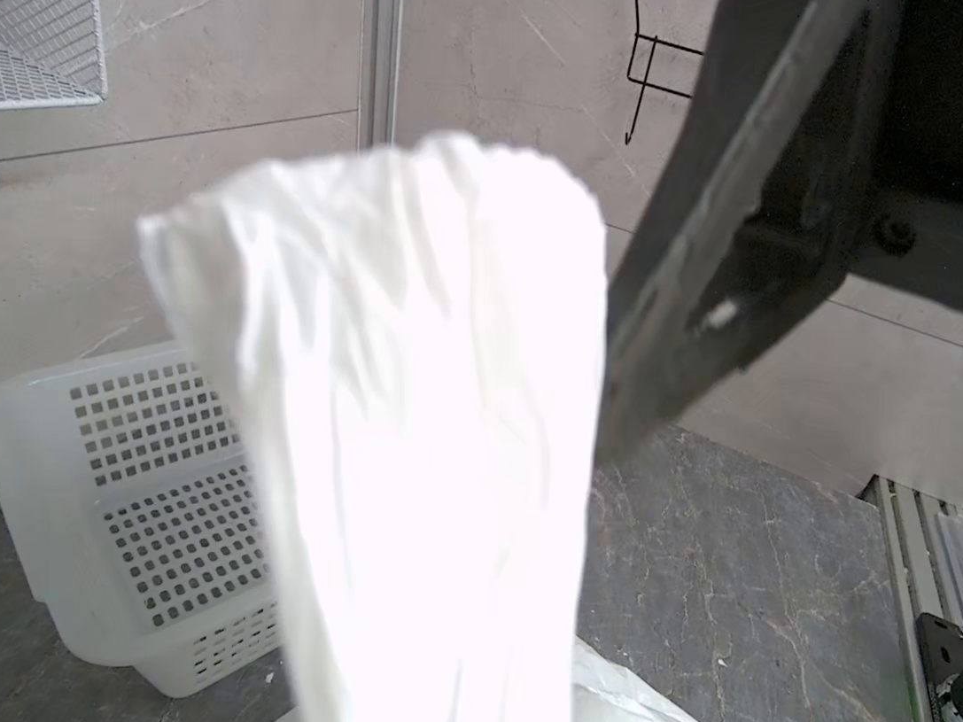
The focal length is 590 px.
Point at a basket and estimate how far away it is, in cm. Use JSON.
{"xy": [109, 437], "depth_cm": 46.5}
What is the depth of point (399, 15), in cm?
69.6
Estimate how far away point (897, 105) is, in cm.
9.5
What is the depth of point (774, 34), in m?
0.071
